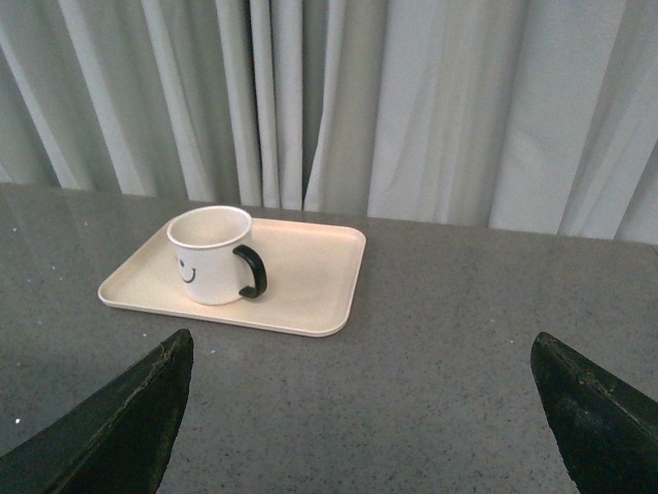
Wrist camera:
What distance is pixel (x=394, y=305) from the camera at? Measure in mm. The camera is 486 mm from pixel (x=394, y=305).
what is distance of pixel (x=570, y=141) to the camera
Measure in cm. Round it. Maybe 52 cm.
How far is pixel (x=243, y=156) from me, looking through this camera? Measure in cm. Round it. I'd estimate 66 cm.
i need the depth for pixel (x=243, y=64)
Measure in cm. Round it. It's about 58 cm away.
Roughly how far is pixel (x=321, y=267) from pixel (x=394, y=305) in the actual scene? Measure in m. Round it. Roughly 0.12 m.
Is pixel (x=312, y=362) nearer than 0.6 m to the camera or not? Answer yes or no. Yes
